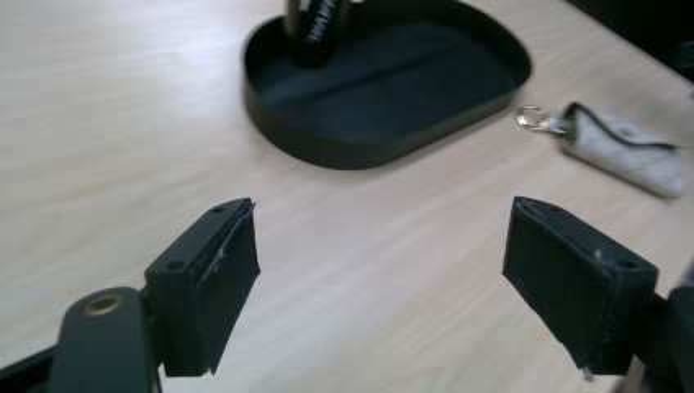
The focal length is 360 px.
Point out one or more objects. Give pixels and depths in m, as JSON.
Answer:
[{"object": "tray", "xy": [385, 81], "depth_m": 0.323}, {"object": "pouch", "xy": [622, 148], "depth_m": 0.308}]

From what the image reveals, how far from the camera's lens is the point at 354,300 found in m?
0.20

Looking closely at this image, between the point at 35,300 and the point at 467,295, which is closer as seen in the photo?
the point at 35,300

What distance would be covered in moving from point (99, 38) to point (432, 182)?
28.1 cm

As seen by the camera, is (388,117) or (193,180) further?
(388,117)

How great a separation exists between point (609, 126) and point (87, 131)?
1.349 ft

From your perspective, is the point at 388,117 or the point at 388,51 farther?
the point at 388,51

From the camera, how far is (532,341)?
0.695 ft

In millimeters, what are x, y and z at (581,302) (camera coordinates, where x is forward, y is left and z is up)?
(72, -48, -21)

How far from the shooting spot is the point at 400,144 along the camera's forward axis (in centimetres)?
25.2

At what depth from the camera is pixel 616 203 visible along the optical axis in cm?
30.1

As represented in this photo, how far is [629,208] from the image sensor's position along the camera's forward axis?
301 millimetres

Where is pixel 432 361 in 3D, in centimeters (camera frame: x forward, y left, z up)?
(19.3, -4.7, -8.9)

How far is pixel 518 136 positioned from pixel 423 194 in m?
0.13

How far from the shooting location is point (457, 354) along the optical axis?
0.647ft

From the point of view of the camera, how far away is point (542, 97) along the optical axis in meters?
0.37

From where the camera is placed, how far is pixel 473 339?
20.4cm

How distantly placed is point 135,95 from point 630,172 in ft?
1.33
